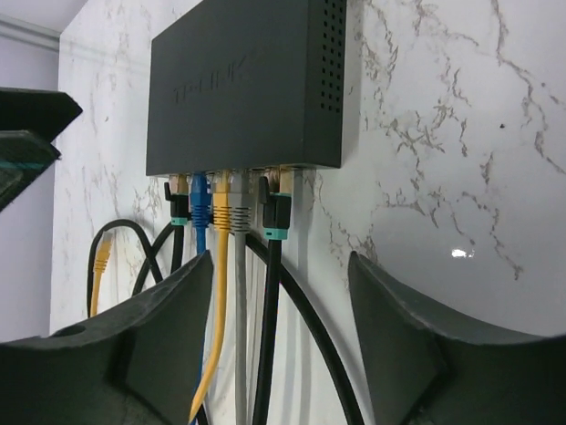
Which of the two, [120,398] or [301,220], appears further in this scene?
[301,220]

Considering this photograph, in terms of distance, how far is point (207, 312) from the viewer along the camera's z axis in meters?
0.132

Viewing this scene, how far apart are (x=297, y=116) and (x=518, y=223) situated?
0.287ft

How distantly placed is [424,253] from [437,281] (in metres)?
0.011

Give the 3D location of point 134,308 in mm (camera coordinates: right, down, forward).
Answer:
(-37, 24, 89)

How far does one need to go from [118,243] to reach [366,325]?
1.094ft

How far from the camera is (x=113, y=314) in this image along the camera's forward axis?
0.283ft

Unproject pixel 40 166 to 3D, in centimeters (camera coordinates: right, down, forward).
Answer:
(-8.8, -1.7, 12.8)

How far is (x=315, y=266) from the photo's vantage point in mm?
171

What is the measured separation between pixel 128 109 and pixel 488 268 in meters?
0.354

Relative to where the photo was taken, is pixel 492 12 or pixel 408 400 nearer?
pixel 408 400

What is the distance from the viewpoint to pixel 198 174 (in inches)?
8.67

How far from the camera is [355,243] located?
15.4cm

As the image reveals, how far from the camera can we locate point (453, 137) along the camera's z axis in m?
0.125

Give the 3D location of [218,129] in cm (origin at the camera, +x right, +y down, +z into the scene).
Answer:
(-3.4, -4.4, 19.0)

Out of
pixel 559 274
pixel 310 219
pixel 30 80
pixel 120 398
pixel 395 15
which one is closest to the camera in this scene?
pixel 120 398

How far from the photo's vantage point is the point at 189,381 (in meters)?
0.108

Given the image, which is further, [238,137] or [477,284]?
[238,137]

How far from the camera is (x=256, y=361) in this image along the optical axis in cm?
20.3

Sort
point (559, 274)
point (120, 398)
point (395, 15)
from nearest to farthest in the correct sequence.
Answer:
point (120, 398) → point (559, 274) → point (395, 15)

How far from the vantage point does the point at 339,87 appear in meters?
0.158

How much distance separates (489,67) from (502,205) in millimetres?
46

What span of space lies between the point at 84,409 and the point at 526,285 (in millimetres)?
118
